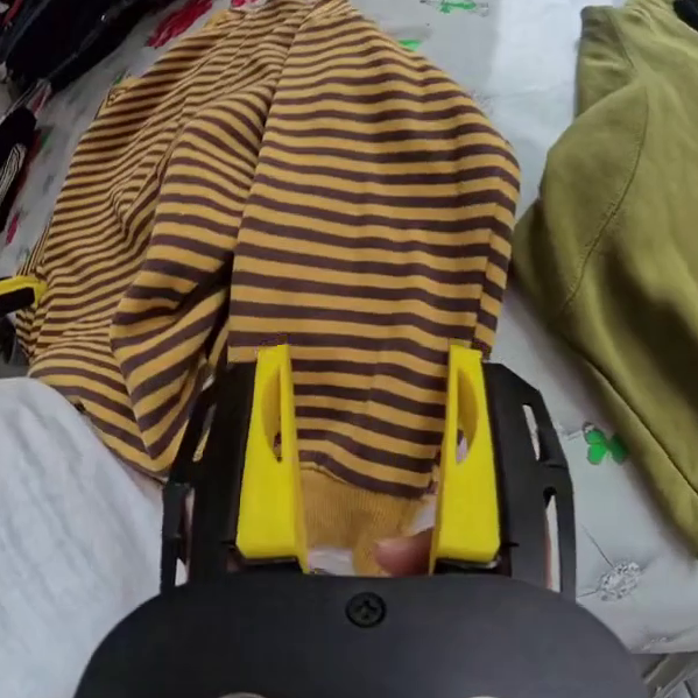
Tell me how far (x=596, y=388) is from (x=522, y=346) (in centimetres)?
5.4

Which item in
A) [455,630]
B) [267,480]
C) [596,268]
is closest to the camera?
[455,630]

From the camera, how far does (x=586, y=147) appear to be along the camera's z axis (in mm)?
147

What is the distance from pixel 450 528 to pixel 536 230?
6.91 inches

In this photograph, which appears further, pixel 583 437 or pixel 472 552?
pixel 583 437

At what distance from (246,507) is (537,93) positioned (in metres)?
0.32

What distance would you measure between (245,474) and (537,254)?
0.613ft

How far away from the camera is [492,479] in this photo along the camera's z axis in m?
0.07

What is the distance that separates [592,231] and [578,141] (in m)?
0.06

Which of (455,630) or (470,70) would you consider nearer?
(455,630)

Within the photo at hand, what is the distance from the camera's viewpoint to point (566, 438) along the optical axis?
0.17 metres

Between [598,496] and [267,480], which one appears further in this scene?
[598,496]

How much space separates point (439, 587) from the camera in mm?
45

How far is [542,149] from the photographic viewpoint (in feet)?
0.61

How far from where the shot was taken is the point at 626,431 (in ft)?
0.51

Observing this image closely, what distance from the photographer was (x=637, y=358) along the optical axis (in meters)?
0.15

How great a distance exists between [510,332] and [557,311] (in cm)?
3.2

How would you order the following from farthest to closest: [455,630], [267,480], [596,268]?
[596,268] > [267,480] > [455,630]

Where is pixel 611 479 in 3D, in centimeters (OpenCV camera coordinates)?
(16.8, 8.3, 15.9)

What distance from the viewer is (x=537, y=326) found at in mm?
183

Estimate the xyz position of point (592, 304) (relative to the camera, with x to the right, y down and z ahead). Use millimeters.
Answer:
(140, -26, 156)

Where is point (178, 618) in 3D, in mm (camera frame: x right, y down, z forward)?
(-29, 46, 40)

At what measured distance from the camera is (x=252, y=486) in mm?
70
